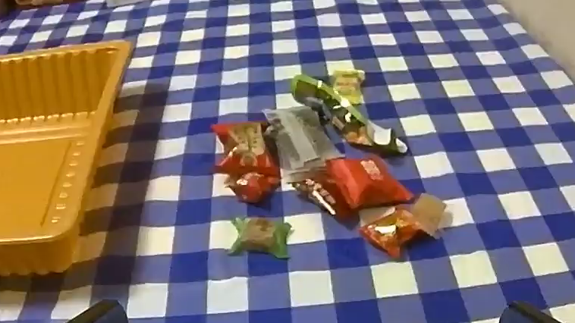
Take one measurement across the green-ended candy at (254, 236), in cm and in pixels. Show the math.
Real span ≈ 3.6 cm
Edge pixels: (237, 234), (287, 240)
Span in the image = √((287 - 237)² + (240 - 234)²) = 50 px
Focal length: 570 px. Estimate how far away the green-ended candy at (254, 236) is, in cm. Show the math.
Distance from the camera = focal length · real span / span in the image = 570 · 3.6 / 50 = 41.0 cm
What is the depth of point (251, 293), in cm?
36.8
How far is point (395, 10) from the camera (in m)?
0.690
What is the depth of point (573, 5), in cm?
53.8
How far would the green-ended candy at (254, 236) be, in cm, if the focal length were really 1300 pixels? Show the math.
Distance from the camera = focal length · real span / span in the image = 1300 · 3.6 / 50 = 93.6 cm
